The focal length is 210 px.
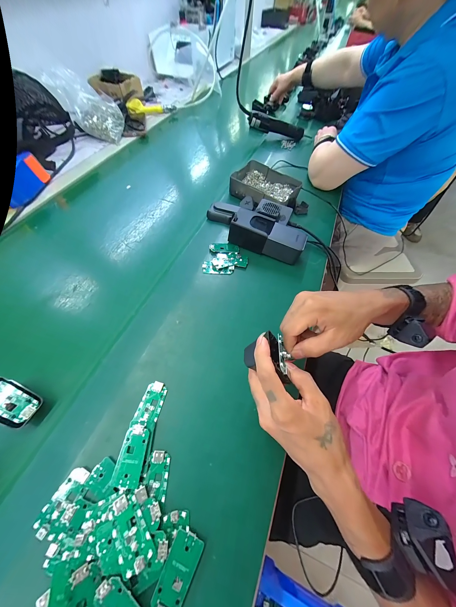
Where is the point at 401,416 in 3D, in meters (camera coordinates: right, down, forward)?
(0.277, 0.181, 0.328)

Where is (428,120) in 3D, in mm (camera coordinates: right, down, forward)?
(398, -364, 408)

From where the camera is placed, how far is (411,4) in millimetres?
403

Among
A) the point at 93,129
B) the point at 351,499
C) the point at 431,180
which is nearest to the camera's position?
the point at 351,499

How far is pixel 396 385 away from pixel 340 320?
0.25 meters

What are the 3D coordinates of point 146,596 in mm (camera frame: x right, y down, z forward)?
(-82, 293, 205)

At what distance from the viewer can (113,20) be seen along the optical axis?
83.3 centimetres

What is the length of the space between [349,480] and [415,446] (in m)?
0.19

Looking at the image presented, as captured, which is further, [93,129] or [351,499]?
[93,129]

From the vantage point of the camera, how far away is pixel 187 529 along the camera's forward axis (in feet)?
0.77

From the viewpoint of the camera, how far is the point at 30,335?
60.0 centimetres

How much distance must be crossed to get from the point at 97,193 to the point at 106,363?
2.297ft

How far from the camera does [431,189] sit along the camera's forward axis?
55.3cm

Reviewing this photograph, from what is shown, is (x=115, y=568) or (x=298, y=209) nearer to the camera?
(x=115, y=568)

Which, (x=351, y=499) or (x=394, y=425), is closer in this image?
(x=351, y=499)

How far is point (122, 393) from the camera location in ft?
0.98

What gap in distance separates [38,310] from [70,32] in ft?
3.88

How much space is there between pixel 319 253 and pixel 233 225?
0.21m

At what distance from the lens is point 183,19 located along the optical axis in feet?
3.28

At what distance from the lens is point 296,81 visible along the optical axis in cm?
83.6

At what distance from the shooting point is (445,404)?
26.6cm

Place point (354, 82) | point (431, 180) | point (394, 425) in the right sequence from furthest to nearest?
1. point (354, 82)
2. point (431, 180)
3. point (394, 425)

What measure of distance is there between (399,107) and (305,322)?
20.79 inches
